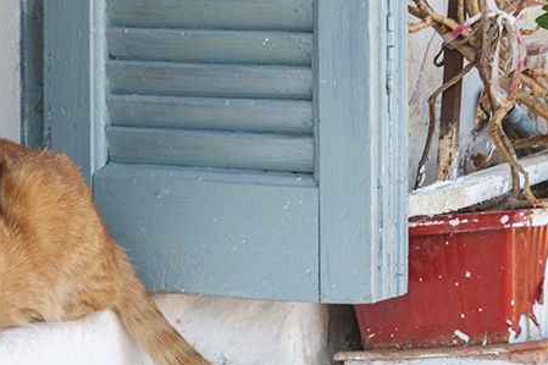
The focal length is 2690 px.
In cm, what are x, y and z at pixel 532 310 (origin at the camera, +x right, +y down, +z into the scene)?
(56, 28, 590)

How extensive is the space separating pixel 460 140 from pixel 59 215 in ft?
6.02

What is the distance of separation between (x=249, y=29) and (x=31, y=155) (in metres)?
0.52

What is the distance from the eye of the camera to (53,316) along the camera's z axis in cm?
545

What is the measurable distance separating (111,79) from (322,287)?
0.67m

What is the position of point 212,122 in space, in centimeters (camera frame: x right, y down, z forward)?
(-13, -12, 556)

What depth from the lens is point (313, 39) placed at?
5385 millimetres

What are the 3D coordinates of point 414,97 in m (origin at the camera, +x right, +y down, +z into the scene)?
(0.35, -0.22, 6.81)

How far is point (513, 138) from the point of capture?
737 centimetres

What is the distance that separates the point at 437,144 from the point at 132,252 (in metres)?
1.38

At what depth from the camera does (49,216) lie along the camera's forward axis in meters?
5.46

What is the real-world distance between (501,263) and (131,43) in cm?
92

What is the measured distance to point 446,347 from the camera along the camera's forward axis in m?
5.92

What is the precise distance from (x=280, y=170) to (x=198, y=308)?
25.3 inches

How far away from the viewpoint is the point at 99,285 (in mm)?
5463

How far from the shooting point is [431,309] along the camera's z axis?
5.90 m

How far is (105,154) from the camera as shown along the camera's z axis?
225 inches

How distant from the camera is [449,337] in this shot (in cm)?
591
